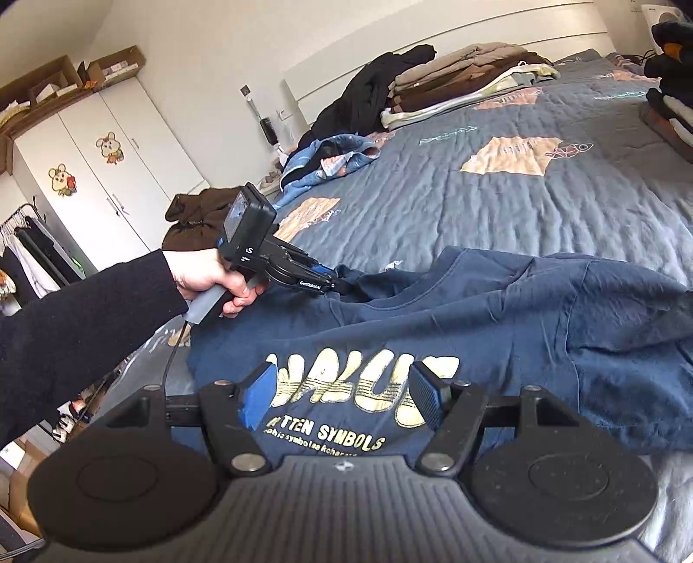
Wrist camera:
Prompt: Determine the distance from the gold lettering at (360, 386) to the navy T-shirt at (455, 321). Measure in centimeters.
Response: 10.5 cm.

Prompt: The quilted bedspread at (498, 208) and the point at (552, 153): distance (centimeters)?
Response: 20.4 cm.

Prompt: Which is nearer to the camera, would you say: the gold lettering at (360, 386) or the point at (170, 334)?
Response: The gold lettering at (360, 386).

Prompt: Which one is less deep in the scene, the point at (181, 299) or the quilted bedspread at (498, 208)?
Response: The point at (181, 299).

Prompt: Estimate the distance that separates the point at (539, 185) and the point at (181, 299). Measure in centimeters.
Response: 52.5 cm.

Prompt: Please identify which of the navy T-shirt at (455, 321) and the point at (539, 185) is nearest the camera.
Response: The navy T-shirt at (455, 321).

